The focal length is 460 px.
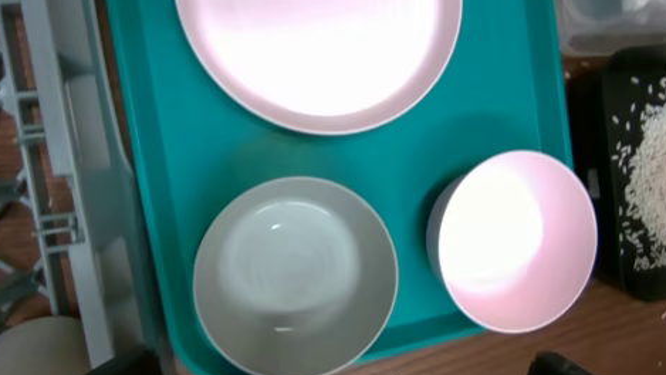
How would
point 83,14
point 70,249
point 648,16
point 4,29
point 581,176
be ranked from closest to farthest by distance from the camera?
point 70,249
point 83,14
point 4,29
point 648,16
point 581,176

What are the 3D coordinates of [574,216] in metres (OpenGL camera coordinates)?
(0.170, -0.021, -0.318)

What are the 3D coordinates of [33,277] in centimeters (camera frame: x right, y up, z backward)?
(-17.6, -5.3, -27.1)

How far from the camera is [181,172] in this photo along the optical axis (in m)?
0.30

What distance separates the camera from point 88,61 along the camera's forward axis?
0.784 ft

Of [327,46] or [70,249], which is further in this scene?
[327,46]

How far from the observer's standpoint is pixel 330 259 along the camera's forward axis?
0.31m

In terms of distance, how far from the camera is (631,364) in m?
0.37

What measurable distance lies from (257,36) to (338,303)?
18.5 centimetres

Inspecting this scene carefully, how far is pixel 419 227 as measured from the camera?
13.04 inches

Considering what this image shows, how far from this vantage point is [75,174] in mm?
194

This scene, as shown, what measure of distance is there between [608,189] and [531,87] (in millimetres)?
94

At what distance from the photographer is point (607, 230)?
0.33 m

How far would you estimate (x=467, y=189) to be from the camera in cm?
33.3

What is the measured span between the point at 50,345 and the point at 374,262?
7.25 inches

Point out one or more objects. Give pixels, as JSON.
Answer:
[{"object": "rack", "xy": [48, 164]}]

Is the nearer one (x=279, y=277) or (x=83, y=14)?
(x=83, y=14)

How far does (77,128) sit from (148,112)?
68 millimetres
